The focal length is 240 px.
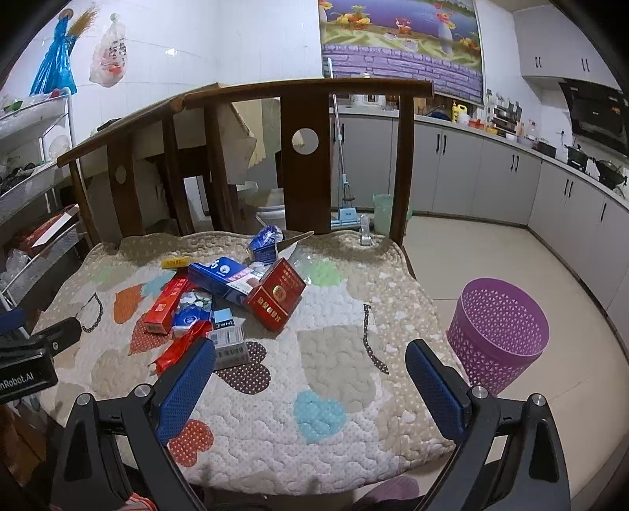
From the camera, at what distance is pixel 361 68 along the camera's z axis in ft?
4.834

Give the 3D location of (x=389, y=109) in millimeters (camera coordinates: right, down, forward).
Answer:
(578, -1185, 1408)

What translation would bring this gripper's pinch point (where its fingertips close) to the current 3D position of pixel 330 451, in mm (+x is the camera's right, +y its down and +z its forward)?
(19, 140, 58)

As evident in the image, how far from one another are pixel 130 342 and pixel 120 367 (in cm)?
4.8

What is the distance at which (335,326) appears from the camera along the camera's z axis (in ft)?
1.043

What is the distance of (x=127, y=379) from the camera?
231 millimetres

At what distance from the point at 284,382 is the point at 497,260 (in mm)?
1555

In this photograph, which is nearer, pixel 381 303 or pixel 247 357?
pixel 247 357

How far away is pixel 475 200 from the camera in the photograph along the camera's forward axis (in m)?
1.546

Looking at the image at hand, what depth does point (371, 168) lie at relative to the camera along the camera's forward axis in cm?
151.5

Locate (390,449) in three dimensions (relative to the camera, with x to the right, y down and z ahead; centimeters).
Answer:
(8.0, 17.8, 18.3)

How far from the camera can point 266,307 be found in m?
0.295

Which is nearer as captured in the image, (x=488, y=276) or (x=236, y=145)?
(x=236, y=145)

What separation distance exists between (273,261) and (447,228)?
158.1 cm

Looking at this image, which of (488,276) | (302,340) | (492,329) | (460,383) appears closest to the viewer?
(460,383)

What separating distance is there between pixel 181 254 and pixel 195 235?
5.9 cm

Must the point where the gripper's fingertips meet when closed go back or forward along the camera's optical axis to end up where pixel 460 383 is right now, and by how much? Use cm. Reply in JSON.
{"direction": "back", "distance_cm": 6.0}

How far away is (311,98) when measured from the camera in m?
0.356

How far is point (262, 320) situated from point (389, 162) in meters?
1.550

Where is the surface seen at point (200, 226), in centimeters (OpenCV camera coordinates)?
(-82.4, -33.8, 166.6)

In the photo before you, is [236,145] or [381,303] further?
[236,145]

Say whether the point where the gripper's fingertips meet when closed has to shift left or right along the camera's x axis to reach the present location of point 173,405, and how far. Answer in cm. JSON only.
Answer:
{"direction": "left", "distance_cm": 4.9}

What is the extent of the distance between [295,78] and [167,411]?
2.261 metres

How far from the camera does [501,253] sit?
1267 millimetres

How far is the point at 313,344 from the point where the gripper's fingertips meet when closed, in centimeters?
17.5

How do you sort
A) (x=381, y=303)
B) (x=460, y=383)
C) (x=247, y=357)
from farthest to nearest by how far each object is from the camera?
(x=381, y=303) → (x=247, y=357) → (x=460, y=383)

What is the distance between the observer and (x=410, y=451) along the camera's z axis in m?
0.179
